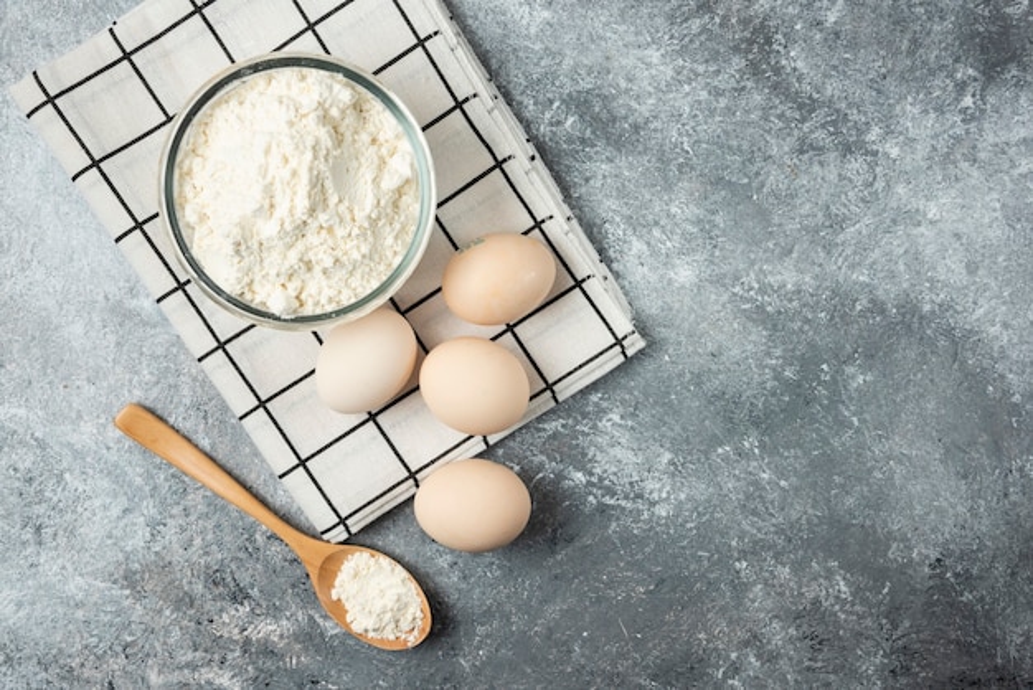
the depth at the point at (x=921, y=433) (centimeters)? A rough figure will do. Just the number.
75

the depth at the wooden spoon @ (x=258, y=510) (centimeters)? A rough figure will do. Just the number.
73

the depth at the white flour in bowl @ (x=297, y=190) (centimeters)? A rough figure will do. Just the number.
64

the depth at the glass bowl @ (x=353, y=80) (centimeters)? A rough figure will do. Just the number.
67

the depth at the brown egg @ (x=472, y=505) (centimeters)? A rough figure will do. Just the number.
70

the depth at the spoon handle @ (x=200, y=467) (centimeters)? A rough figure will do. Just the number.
74

